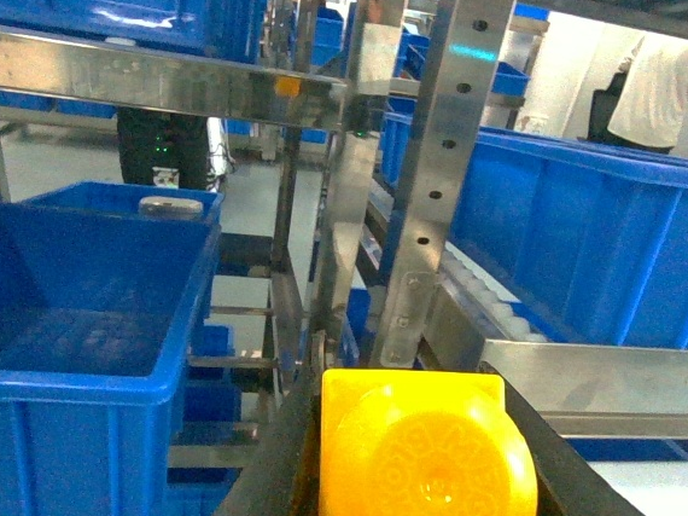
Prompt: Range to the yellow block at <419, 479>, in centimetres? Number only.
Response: 6.3

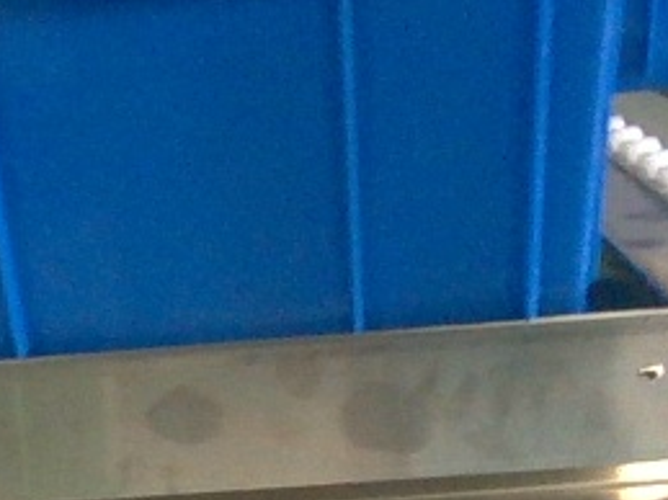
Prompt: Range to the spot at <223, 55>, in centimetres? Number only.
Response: 35.3

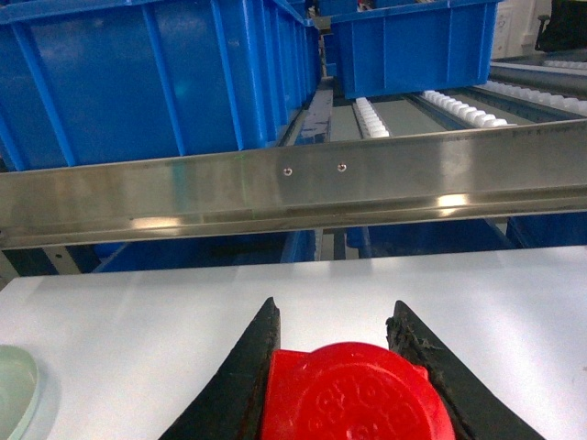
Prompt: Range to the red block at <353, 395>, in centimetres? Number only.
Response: 6.3

